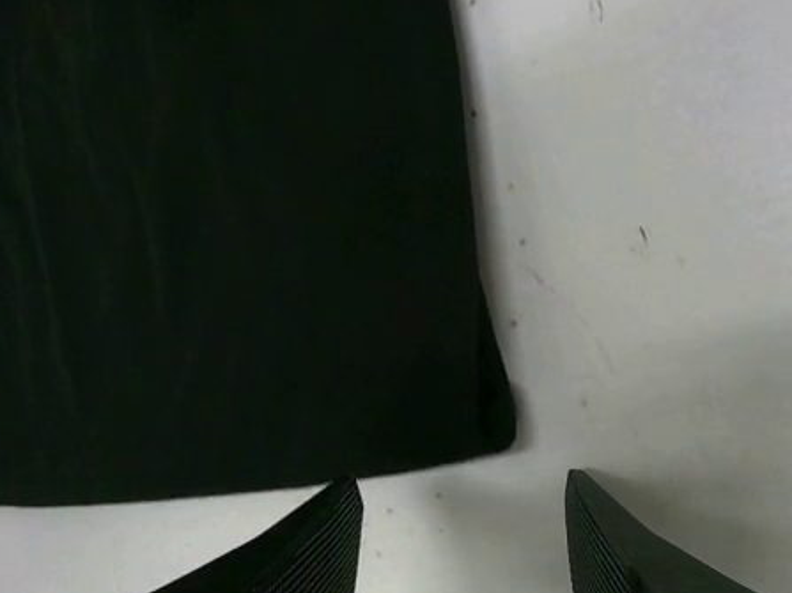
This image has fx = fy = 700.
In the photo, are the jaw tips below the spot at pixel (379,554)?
No.
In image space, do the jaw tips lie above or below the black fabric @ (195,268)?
Below.
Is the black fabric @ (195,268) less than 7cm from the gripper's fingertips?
No.
